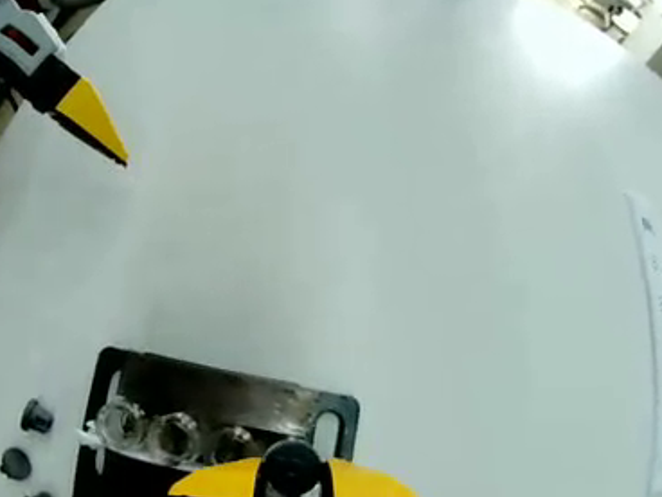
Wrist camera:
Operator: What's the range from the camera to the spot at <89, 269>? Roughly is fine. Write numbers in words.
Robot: nineteen centimetres
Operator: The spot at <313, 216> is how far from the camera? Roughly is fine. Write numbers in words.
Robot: twenty-three centimetres
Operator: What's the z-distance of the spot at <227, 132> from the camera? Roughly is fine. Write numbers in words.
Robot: twenty-four centimetres
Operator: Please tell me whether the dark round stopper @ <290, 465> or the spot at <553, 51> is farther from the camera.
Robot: the spot at <553, 51>
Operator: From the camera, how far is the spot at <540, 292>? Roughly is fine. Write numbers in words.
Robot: twenty-four centimetres
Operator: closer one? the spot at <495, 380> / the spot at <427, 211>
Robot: the spot at <495, 380>
